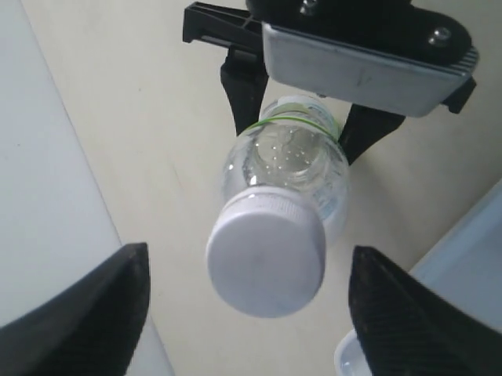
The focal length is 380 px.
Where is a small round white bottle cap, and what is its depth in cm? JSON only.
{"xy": [265, 252], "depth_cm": 11.5}
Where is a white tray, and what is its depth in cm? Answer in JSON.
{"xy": [460, 269], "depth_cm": 28.6}
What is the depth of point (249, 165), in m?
0.164
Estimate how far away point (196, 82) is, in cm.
41.2
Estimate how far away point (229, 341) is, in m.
0.420
